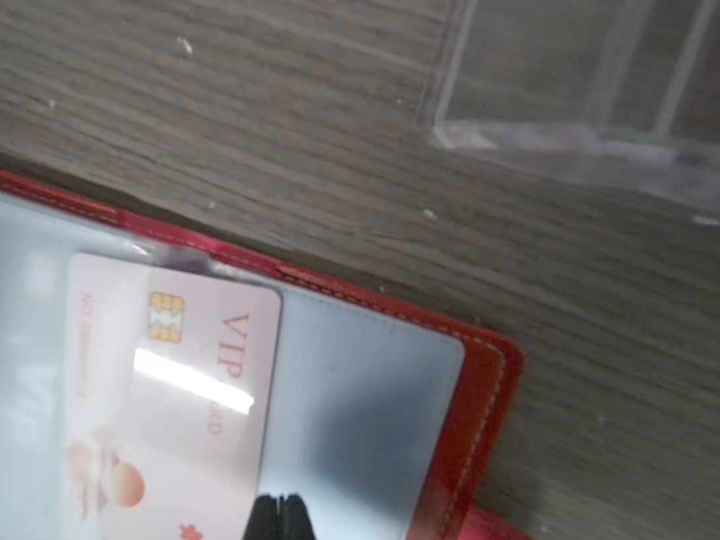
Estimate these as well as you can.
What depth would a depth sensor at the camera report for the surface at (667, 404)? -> About 108 millimeters.
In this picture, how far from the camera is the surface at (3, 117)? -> About 104 millimeters.
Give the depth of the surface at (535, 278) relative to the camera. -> About 104 millimeters.
